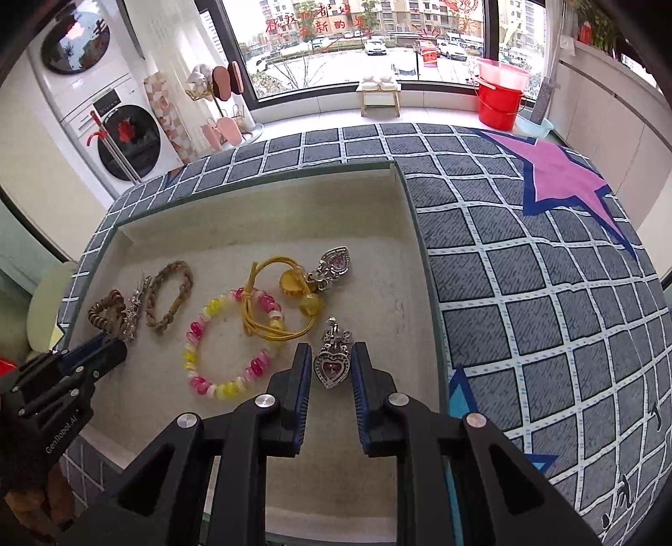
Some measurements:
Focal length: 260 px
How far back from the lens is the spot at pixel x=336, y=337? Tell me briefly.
Somewhere near 13.3 cm.

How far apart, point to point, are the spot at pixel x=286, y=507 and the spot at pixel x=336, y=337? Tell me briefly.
Just about 9.8 cm.

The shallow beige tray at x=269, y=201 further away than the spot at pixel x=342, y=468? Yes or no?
Yes.

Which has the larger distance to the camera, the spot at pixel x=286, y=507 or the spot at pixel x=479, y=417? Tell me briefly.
The spot at pixel x=286, y=507 is more distant.

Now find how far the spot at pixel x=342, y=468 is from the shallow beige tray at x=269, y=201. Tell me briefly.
Approximately 17.8 cm.

